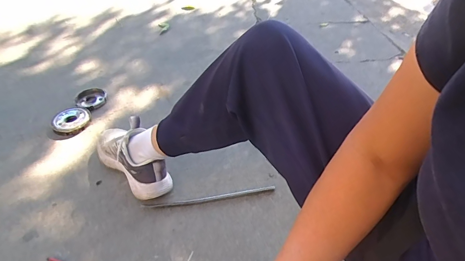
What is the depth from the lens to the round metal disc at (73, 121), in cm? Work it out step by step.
Opposite edges: (51, 127), (90, 113)
True size across the view ≈ 12.2 cm
Size in pixels = √((90 - 51)² + (127 - 113)²) = 41 px
Focal length ≈ 310 px
Distance = focal length × true size / size in pixels = 310 × 12.2 / 41 = 92.2 cm
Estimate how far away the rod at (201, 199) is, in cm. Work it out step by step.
Opposite edges: (142, 207), (275, 187)
True size across the view ≈ 31.0 cm
Size in pixels = √((275 - 142)² + (207 - 187)²) = 134 px
Distance = focal length × true size / size in pixels = 310 × 31.0 / 134 = 71.7 cm
